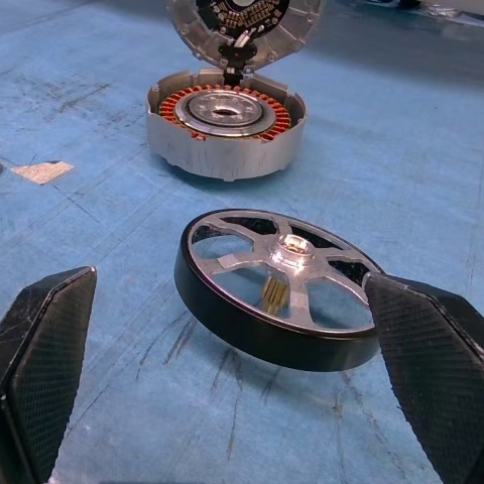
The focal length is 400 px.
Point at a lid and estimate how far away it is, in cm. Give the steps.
Location: (266, 30)
Endpoints: (180, 36), (308, 36)
Span in the image = 308 - 180 = 128 px
Physical span ≈ 7.9 cm
Depth = focal length · physical span / span in the image = 400 · 7.9 / 128 = 24.7 cm
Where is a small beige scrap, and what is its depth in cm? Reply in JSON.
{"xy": [40, 173], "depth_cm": 23.5}
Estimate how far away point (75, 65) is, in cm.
35.8
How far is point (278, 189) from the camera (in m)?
0.229
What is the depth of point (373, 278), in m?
0.097
